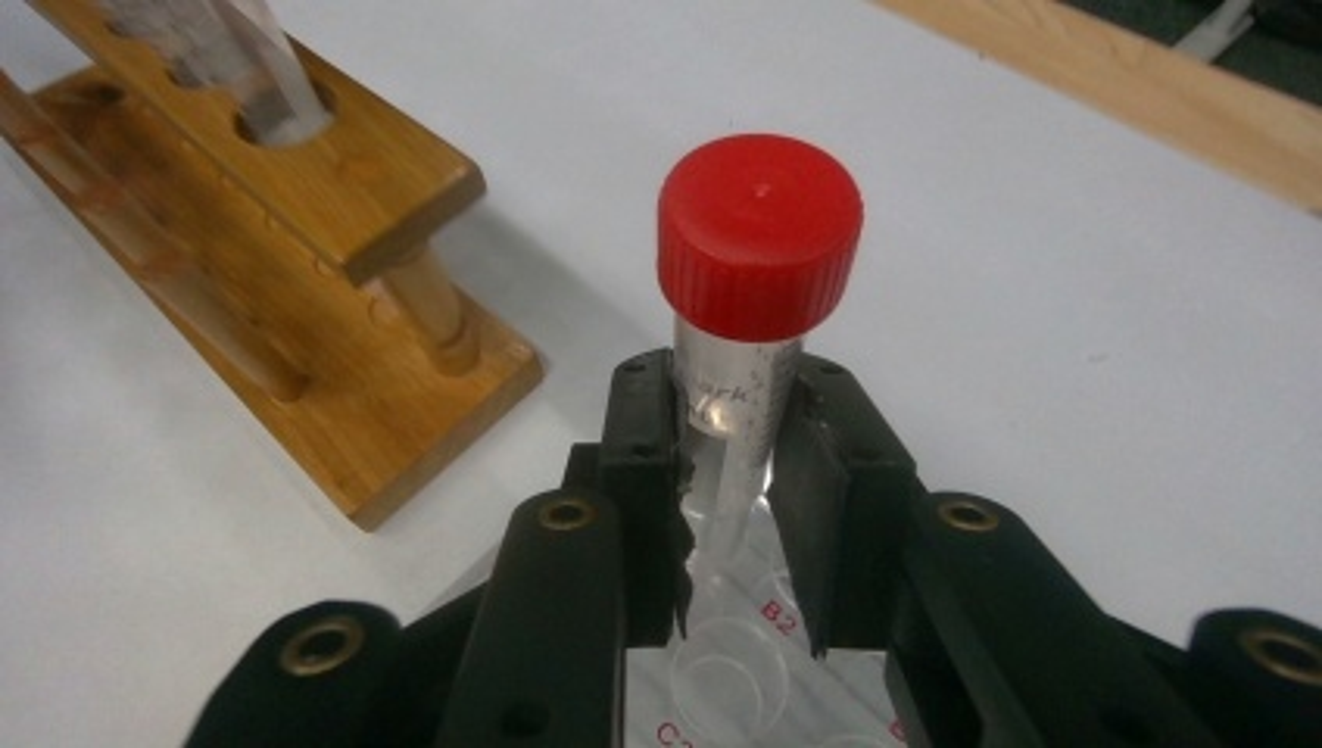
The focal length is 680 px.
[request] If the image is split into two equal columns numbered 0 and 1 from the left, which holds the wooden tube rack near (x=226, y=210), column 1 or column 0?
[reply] column 0
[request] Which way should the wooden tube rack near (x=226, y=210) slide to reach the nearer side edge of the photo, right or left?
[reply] left
